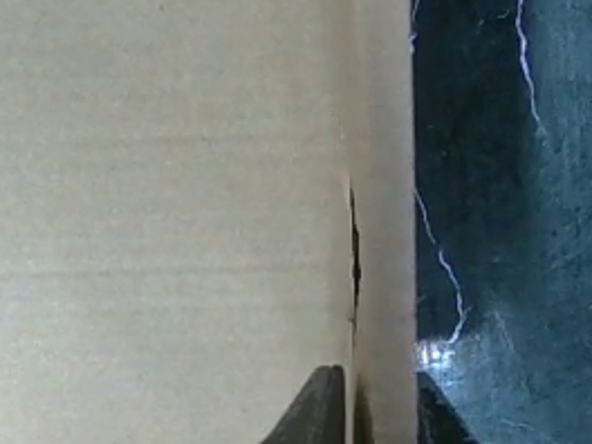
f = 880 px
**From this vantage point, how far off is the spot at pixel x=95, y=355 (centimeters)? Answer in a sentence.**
The camera is separated from the spot at pixel x=95, y=355 by 16.3 centimeters.

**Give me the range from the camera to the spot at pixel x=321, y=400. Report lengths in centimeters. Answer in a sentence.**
The spot at pixel x=321, y=400 appears at a camera distance of 12.5 centimeters.

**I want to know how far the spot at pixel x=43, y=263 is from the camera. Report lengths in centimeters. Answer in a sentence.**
From the lens, the spot at pixel x=43, y=263 is about 15.7 centimeters away.

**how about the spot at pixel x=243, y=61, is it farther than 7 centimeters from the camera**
Yes

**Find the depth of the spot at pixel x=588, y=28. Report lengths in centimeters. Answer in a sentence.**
From where the picture was taken, the spot at pixel x=588, y=28 is about 14.0 centimeters away.

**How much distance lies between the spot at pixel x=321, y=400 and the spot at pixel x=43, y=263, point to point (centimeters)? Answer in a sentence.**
Taking depth into account, the spot at pixel x=321, y=400 and the spot at pixel x=43, y=263 are 6.0 centimeters apart.

